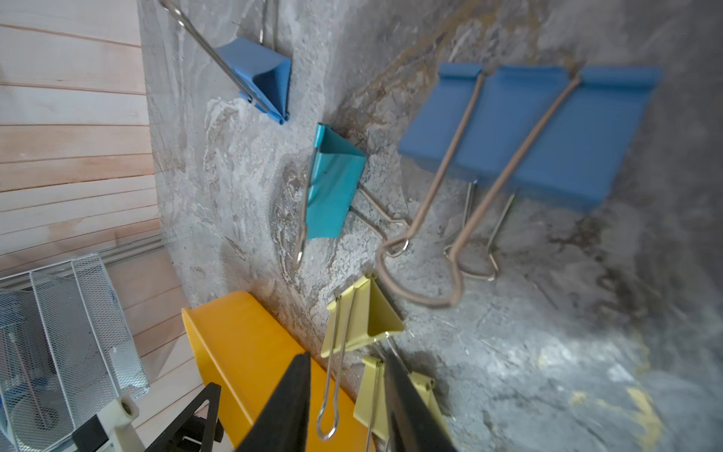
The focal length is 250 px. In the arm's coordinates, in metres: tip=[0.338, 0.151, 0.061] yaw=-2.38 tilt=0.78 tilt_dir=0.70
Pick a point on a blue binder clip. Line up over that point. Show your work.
Blue binder clip: at (260, 69)
Going straight down, the gripper lands at: (417, 301)
Error right in the picture ≈ -0.094 m
Error up in the picture ≈ 0.100 m
Picture right, in the arm's axes = (cos(yaw), sin(yaw)) = (cos(-2.38), sin(-2.38)) = (-0.724, -0.690)
Picture up, in the arm's axes = (-sin(yaw), cos(yaw)) = (0.690, -0.724)
Move = error right × picture right + error up × picture up = -0.094 × (-0.724, -0.690) + 0.100 × (0.690, -0.724) = (0.137, -0.008) m
Target = tip + move = (0.338, 0.151) + (0.137, -0.008) = (0.475, 0.143) m
Length of the move = √(0.137² + (-0.008)²) = 0.137 m
Lined up before moving (within 0.02 m)? 0.137 ≥ 0.02, so no
